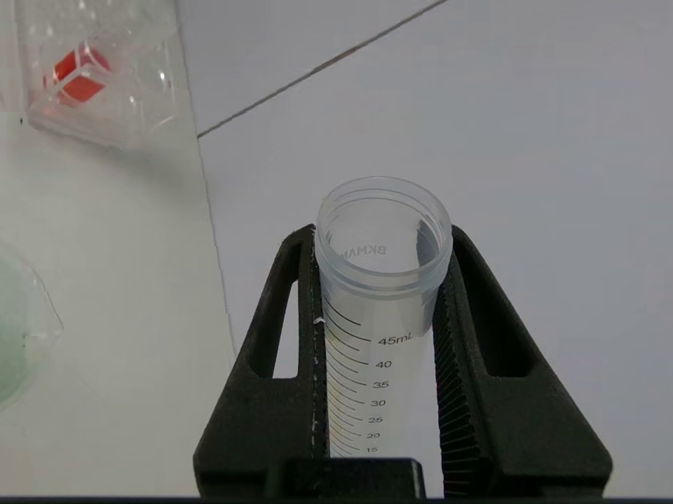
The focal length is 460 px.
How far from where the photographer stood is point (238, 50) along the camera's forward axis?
18.67 inches

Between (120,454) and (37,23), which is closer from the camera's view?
(120,454)

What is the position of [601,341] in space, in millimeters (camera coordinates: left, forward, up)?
(-174, 298, -59)

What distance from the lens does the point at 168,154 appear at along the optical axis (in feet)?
1.47

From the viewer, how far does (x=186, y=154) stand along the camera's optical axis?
471mm

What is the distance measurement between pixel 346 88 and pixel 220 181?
162 mm

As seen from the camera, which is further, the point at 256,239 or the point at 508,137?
the point at 256,239

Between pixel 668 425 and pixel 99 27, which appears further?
pixel 99 27

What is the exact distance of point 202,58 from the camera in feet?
1.64

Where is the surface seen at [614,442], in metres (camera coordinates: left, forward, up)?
(-0.178, 0.289, -0.123)

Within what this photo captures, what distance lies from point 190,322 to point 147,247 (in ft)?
0.25

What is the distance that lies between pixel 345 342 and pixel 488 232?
0.21m

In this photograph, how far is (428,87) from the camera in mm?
371

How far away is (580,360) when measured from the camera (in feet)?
0.99

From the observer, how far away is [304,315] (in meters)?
0.14

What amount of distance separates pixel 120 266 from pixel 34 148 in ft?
0.34

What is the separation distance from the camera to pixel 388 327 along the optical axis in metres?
0.15
